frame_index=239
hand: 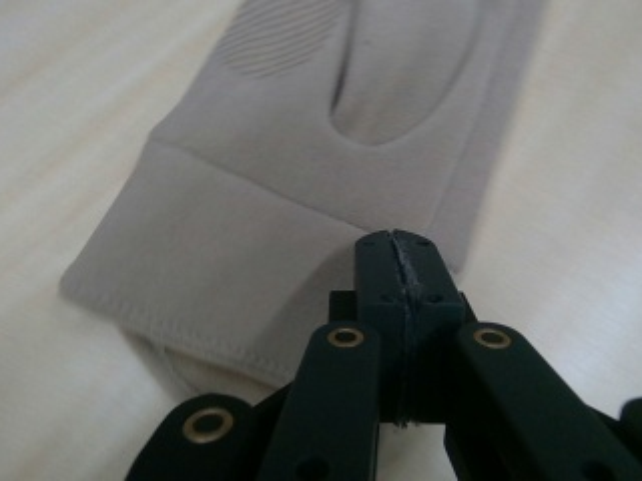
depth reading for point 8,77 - 5.6 inches
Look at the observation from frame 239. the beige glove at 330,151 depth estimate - 4.9 inches
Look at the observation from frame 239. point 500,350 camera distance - 2.7 inches
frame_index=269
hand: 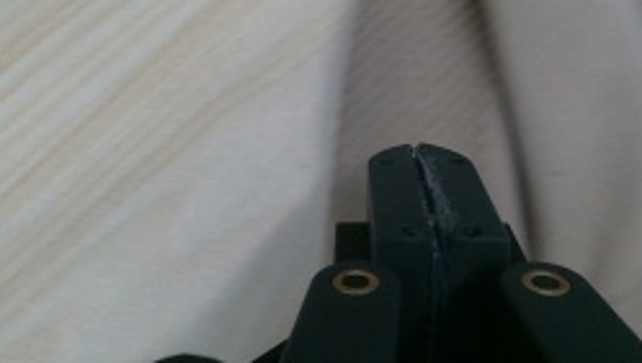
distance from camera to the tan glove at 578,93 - 5.2 inches
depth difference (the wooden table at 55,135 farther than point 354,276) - 2.6 inches
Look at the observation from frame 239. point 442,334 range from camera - 3.1 inches
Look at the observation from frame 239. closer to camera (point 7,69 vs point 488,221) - point 488,221
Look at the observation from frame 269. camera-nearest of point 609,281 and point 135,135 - point 609,281
